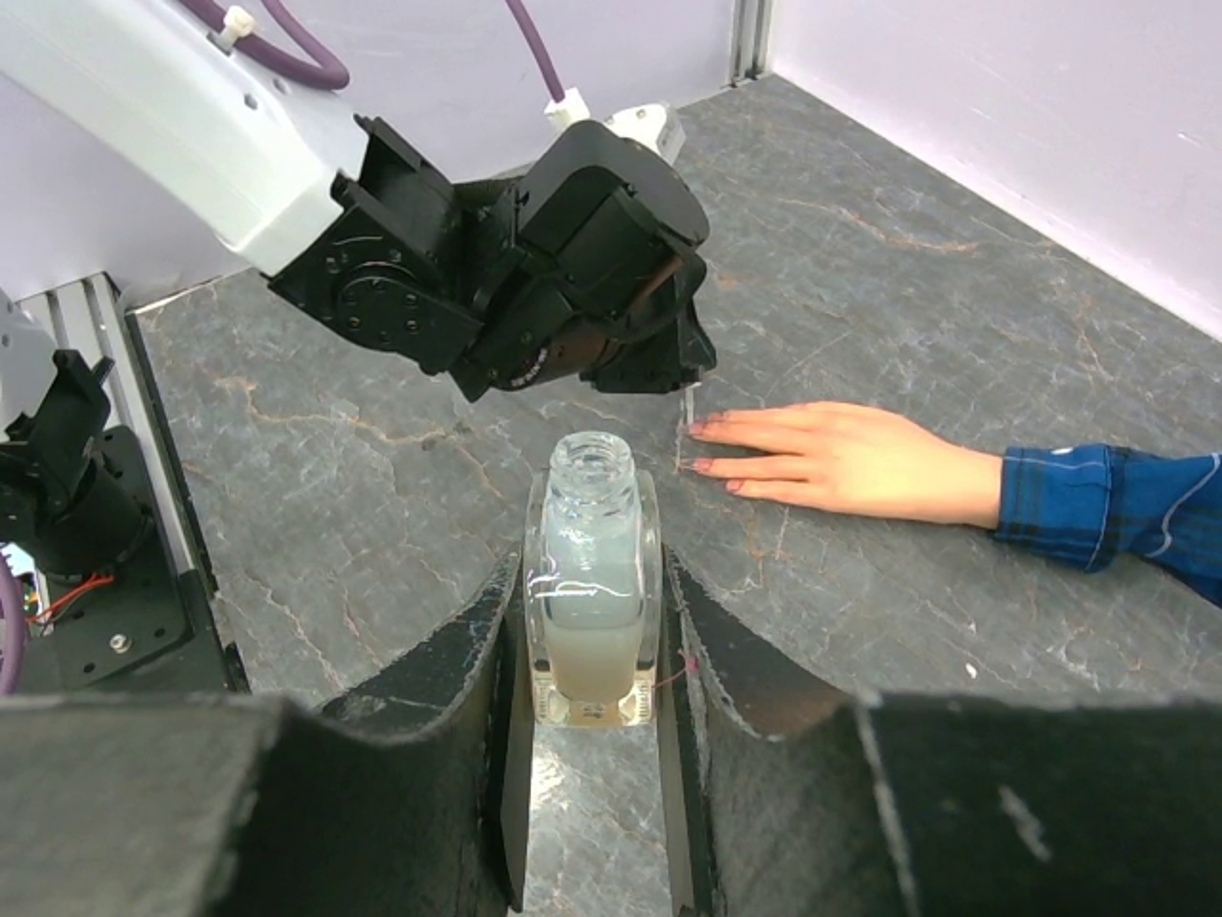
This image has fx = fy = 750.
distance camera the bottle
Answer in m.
0.114 metres
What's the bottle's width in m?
0.021 metres
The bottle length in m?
0.050 metres
